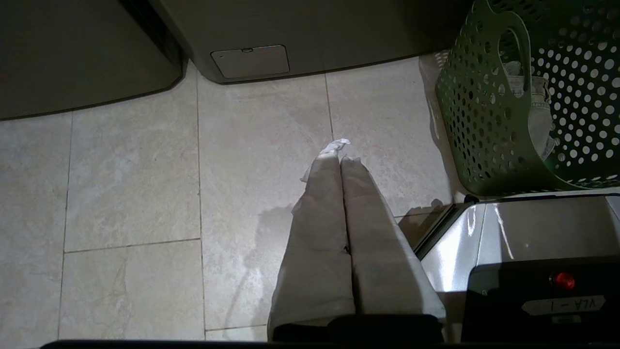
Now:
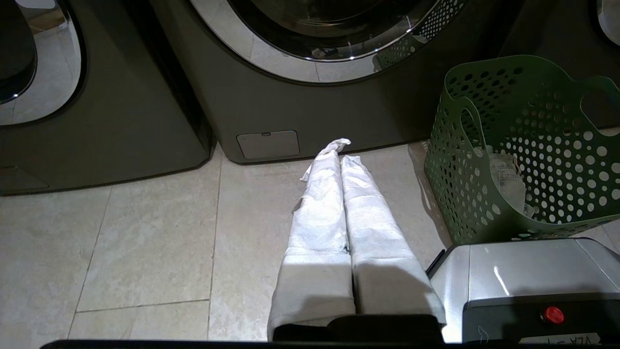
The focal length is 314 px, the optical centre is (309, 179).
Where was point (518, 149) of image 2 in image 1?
[552, 68]
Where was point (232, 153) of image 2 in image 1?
[209, 72]
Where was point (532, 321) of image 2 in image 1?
[540, 284]
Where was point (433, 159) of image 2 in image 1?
[447, 80]
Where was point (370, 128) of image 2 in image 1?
[376, 39]
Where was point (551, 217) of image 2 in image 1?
[572, 152]
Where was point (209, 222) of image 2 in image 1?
[191, 154]
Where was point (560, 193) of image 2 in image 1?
[591, 128]
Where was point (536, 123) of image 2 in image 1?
[586, 37]
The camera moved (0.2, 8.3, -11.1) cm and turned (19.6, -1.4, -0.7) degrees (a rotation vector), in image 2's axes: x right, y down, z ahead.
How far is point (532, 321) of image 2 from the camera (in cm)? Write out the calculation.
In image 1: (540, 284)
Lens distortion: small
With the camera's turn undone = (540, 284) rotated by (-19.6, 1.4, 0.7) degrees = (600, 433)
Shift in y = 433 - 321 = 112 px
Pixels from centre = 433 - 179 = 254 px
Depth = (focal length × move down - pixels from centre × move ahead) / shift = (314 × 8.3 - 254 × (-11.1)) / 112 = (2606.2 - (-2819.4)) / 112 = 5425.6 / 112 = 48.4 cm
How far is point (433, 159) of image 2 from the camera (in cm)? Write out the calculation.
In image 1: (447, 80)
Lens distortion: small
With the camera's turn undone = (447, 80) rotated by (-19.6, 1.4, 0.7) degrees = (450, 192)
Shift in y = 192 - 159 = 33 px
Pixels from centre = 192 - 179 = 13 px
Depth = (focal length × move down - pixels from centre × move ahead) / shift = (314 × 8.3 - 13 × (-11.1)) / 33 = (2606.2 - (-144.3)) / 33 = 2750.5 / 33 = 83.3 cm
